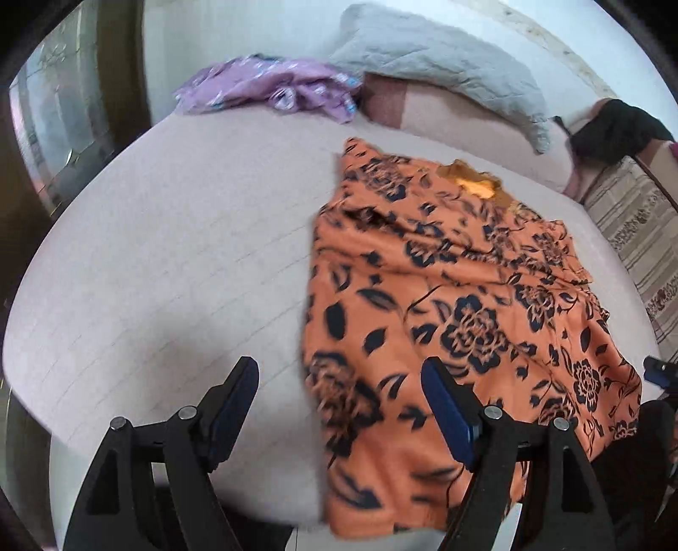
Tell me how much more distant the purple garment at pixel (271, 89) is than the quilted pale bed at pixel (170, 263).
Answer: Around 217 mm deeper.
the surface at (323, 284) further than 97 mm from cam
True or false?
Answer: True.
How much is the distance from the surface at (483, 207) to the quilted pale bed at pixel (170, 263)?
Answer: Estimated: 371 mm.
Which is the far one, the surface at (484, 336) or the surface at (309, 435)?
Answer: The surface at (484, 336) is deeper.
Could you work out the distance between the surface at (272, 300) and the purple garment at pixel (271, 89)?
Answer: Straight line: 503 mm.
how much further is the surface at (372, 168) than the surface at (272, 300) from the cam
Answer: I'd say 93 mm.
